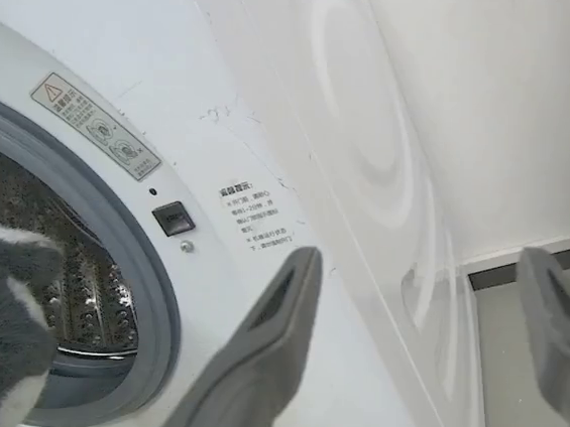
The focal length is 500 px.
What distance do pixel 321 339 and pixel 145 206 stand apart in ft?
0.498

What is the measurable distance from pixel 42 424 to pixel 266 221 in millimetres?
370

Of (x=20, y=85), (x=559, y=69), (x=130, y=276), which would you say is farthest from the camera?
(x=559, y=69)

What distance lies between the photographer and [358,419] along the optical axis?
0.388 meters

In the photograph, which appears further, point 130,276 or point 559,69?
point 559,69

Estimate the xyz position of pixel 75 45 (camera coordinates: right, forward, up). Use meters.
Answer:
(-0.111, 0.307, 0.091)

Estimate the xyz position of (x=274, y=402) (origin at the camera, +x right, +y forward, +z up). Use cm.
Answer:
(-0.2, 8.4, -3.2)

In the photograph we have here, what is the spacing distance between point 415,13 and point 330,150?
0.438m

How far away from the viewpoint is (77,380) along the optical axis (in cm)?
56.9

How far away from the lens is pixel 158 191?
1.189 ft

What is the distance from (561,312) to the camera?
83mm

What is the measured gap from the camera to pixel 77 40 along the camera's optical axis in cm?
30.5

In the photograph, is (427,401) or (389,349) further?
(427,401)

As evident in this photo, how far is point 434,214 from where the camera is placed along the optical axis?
72.3cm

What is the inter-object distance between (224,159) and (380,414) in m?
0.229

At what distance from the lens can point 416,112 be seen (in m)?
0.781

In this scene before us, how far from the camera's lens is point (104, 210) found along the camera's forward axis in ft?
1.251

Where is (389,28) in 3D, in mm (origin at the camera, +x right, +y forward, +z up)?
(155, 736, 277)

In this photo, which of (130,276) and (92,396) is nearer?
(130,276)

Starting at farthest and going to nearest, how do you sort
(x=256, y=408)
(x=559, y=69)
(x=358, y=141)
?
(x=559, y=69), (x=358, y=141), (x=256, y=408)

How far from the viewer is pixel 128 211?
0.382 metres

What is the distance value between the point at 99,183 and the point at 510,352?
0.642m

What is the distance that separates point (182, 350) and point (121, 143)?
181mm
